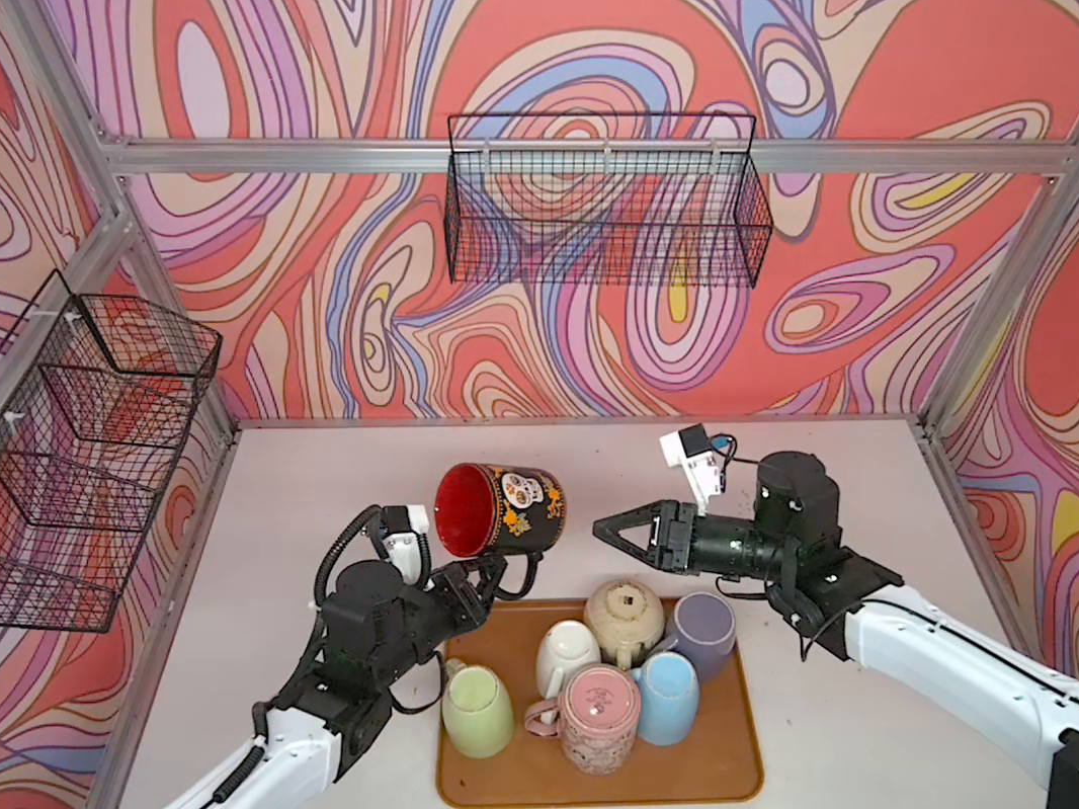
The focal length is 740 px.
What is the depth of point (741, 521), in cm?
70.0
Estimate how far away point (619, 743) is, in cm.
80.4
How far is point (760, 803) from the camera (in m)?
0.854
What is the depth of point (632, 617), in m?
0.897
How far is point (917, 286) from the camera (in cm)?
108.9
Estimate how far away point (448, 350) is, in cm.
116.8
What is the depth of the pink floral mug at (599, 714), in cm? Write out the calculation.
True span ≈ 11.5 cm
Edge pixels: (562, 751), (636, 676)
Apparent span = sqrt((636 - 562)^2 + (751 - 676)^2) = 105 px
Depth = focal length * true span / apparent span = 740 * 11.5 / 105 = 81.0 cm
